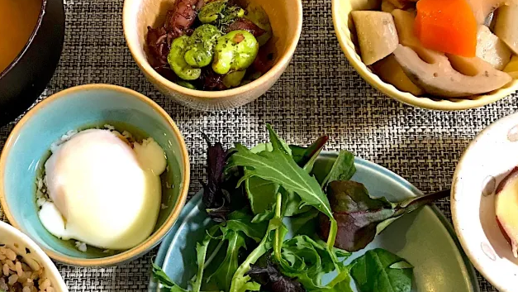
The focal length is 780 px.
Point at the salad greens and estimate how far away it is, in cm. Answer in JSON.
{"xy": [291, 234], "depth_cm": 49.0}
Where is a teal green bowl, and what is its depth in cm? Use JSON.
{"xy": [83, 117], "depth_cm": 49.6}
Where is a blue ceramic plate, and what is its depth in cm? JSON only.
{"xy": [429, 286], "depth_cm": 48.1}
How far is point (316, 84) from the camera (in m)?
0.529
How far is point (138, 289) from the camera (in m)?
0.497
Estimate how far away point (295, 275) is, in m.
0.459
